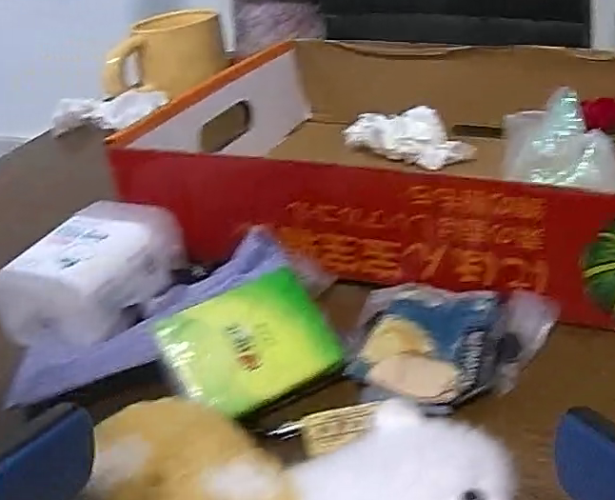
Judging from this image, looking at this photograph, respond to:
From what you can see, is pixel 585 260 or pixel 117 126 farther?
pixel 117 126

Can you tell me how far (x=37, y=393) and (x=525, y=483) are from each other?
8.08 inches

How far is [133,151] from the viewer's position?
376 millimetres

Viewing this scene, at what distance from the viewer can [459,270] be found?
0.322m

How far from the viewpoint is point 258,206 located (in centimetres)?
35.5

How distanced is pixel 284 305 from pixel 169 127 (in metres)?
0.185

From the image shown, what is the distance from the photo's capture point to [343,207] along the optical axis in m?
0.332

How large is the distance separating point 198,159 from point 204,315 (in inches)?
4.00

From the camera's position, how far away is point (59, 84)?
1072 millimetres

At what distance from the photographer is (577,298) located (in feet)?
0.983

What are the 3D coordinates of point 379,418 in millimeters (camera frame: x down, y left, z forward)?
(53, -22, 216)

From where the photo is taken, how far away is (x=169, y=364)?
27.9 cm

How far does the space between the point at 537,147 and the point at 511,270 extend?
0.305 feet

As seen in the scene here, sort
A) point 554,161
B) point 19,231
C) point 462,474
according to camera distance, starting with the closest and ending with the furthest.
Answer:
point 462,474 < point 554,161 < point 19,231

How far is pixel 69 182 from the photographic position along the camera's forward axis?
21.42 inches

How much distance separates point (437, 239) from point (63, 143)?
0.439 m

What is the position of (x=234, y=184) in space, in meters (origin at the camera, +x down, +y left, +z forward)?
(-0.033, 0.037, 0.355)

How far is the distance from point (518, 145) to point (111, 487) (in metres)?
0.287

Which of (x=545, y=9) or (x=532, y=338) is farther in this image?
(x=545, y=9)

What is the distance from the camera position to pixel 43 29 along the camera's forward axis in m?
1.033

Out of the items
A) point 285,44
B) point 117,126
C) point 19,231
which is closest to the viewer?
point 19,231

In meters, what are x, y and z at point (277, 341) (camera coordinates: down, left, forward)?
(0.037, 0.012, 0.287)
